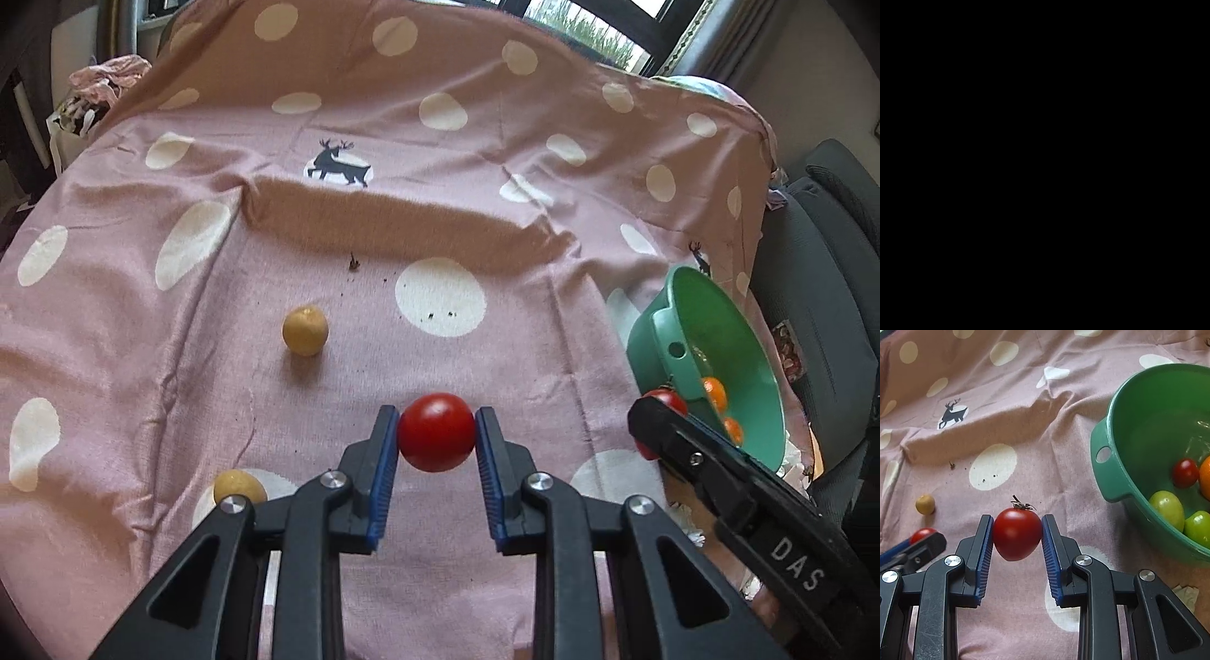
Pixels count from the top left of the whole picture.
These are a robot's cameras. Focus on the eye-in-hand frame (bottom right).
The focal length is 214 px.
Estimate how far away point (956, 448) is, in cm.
31.0
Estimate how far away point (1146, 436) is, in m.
0.200
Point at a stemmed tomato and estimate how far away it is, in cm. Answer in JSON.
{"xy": [1017, 533], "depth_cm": 10.7}
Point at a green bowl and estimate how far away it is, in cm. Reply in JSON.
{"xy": [1109, 439], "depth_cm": 13.9}
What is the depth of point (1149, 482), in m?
0.182
